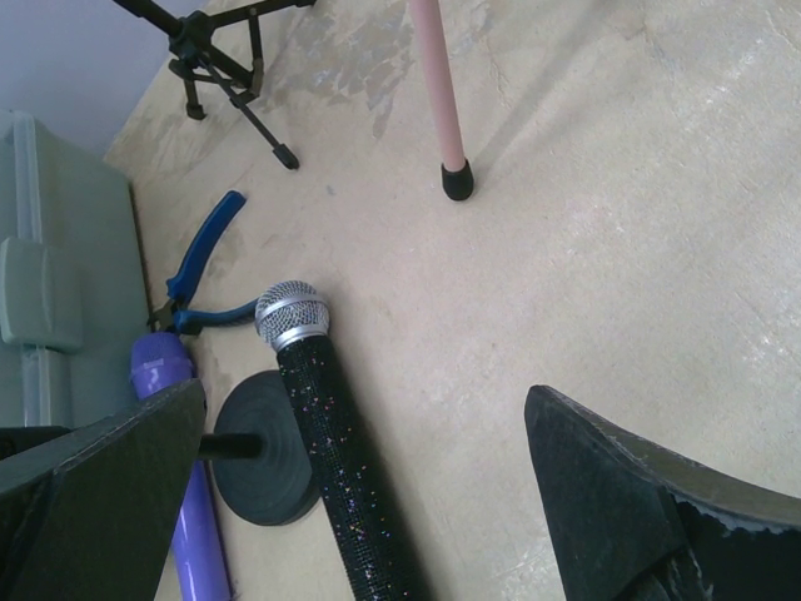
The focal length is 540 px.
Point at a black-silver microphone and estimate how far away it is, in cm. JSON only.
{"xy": [386, 576], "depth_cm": 29.2}
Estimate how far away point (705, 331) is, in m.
0.26
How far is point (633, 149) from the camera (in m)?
0.30
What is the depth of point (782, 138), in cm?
26.0
